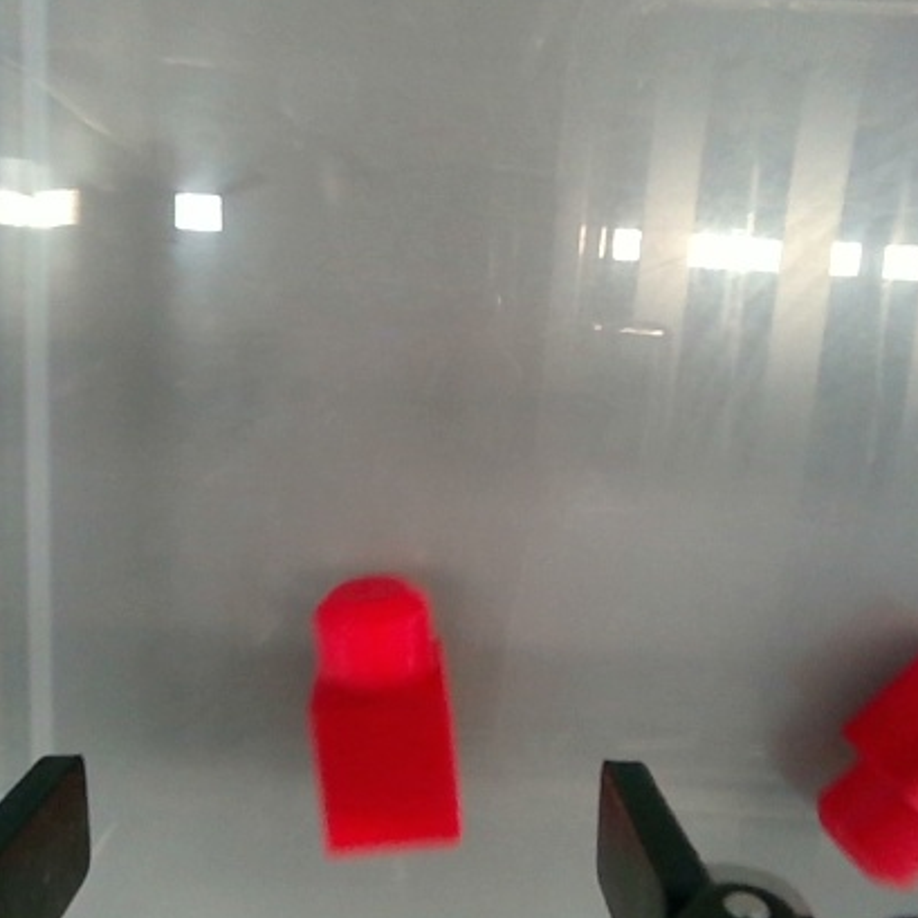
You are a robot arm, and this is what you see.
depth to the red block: 0.18 meters
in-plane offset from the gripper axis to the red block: right: 0.01 meters, up: 0.01 meters
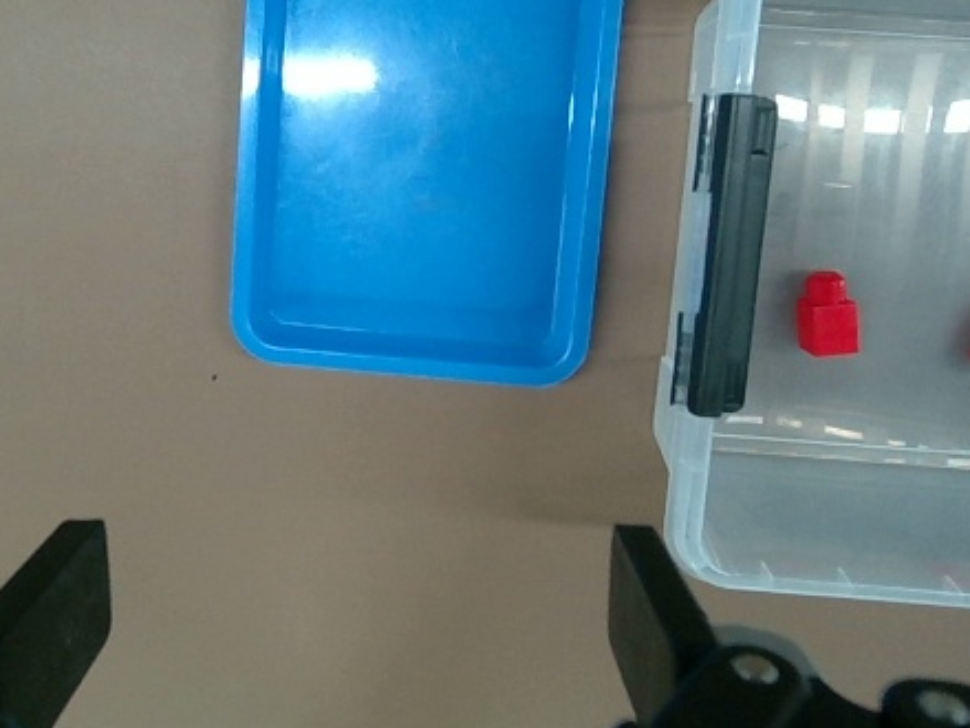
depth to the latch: 0.46 meters
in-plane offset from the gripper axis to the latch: right: 0.18 meters, up: 0.03 meters
